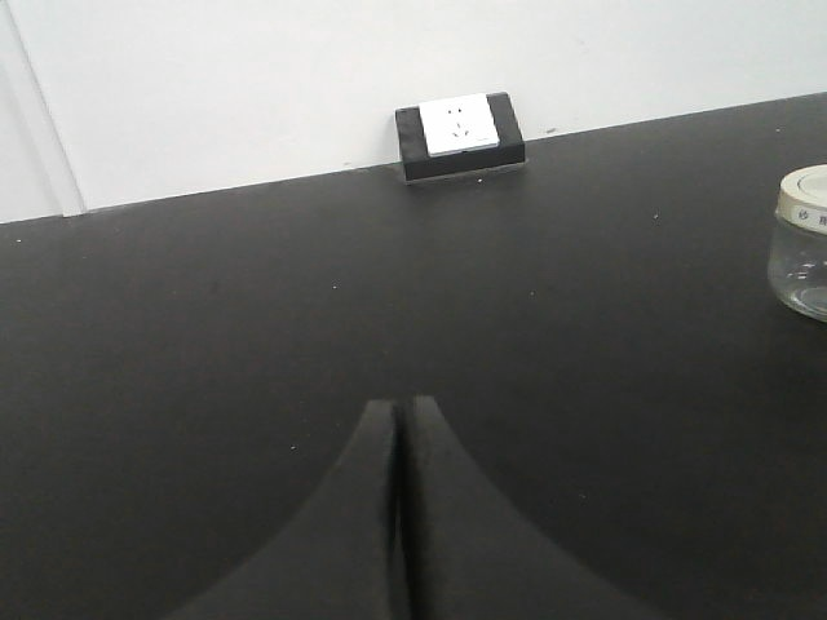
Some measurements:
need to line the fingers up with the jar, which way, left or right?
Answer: right
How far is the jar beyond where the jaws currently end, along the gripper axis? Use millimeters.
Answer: 259
